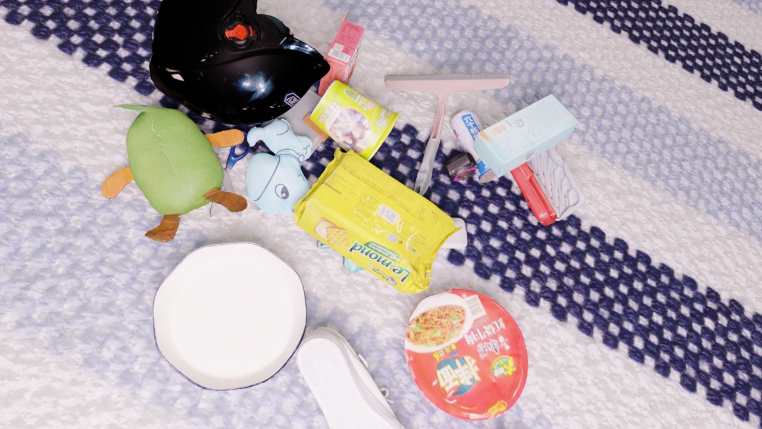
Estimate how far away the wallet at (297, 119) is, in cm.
95.9
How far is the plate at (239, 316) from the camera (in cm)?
75.9
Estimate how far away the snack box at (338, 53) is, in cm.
99.7
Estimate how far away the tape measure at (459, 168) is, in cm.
98.5
